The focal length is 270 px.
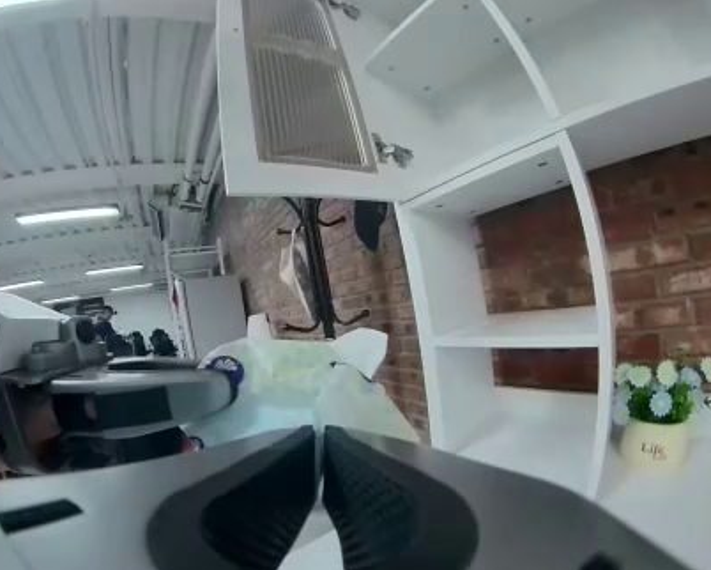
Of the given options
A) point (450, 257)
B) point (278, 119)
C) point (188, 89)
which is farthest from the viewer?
point (188, 89)

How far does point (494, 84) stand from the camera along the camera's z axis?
20.41 inches

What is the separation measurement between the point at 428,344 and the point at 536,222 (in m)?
0.40

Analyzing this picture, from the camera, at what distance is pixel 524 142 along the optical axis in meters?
0.31

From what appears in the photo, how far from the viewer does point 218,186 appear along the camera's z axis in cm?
272.8

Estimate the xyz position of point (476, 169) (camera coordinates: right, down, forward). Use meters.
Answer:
(0.181, -0.170, 0.370)

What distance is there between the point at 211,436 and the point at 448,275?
0.49m

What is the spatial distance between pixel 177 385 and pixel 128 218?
4342mm

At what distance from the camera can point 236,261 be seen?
249.1 cm

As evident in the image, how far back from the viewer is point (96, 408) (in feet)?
0.29

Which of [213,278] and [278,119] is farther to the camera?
[213,278]

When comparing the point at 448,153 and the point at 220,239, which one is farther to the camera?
the point at 220,239

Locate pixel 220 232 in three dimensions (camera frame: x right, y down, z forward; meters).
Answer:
(-1.604, -0.643, 2.916)

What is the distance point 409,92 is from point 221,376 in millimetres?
720

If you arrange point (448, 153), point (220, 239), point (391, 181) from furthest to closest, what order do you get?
point (220, 239) → point (448, 153) → point (391, 181)

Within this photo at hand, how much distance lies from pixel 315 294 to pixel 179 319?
194.4cm

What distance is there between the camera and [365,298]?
1086 millimetres

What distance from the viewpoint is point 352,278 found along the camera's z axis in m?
1.13

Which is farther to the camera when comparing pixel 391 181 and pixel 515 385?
pixel 515 385

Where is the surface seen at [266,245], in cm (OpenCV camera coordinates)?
(-64.2, -29.4, 185.3)

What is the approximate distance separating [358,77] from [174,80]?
207.0cm

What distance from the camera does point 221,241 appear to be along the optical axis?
9.446ft

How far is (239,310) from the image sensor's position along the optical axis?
2.24m
